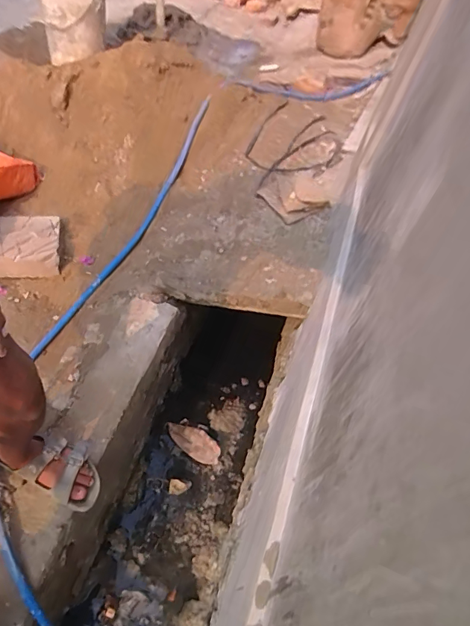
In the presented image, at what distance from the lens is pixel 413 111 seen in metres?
1.00

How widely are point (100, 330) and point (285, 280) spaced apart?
1.645ft

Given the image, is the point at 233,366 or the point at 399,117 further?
the point at 233,366

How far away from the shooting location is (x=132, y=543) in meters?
1.04

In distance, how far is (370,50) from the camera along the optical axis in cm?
231.2

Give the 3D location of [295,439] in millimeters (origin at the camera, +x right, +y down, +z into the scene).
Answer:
(90, 214, 689)

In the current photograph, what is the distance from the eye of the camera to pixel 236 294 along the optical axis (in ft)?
3.79

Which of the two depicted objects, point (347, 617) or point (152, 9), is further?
point (152, 9)

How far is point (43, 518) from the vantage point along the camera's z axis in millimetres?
715

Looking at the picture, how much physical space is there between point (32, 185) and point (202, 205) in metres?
0.53

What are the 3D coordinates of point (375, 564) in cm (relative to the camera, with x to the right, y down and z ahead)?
(9.9, 18.6, 30.3)

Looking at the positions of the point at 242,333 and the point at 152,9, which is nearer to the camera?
the point at 242,333

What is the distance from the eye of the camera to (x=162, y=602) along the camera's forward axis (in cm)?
95.5

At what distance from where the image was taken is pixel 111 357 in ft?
3.33

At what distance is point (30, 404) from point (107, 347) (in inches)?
21.89

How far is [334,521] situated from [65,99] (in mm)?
1521

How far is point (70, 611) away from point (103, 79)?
63.47 inches

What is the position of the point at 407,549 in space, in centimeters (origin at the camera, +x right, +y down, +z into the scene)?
(10.9, 15.8, 27.7)

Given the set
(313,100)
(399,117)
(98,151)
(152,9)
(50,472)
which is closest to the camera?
(50,472)

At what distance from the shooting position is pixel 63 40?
194.8cm

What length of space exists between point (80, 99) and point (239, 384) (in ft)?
3.61

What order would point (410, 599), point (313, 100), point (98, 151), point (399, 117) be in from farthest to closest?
point (313, 100), point (98, 151), point (399, 117), point (410, 599)

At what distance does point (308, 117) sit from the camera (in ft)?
5.77
